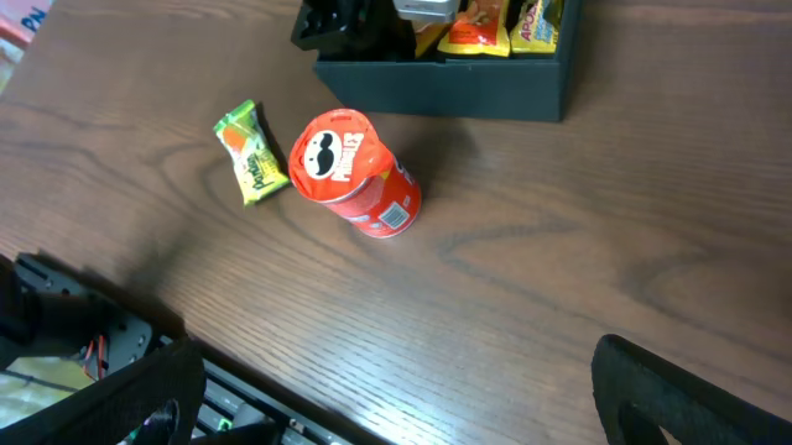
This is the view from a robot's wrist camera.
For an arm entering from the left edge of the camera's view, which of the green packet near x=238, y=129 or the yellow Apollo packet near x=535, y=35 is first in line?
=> the green packet
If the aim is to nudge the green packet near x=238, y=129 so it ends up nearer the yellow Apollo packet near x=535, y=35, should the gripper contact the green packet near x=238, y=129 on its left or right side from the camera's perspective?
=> left
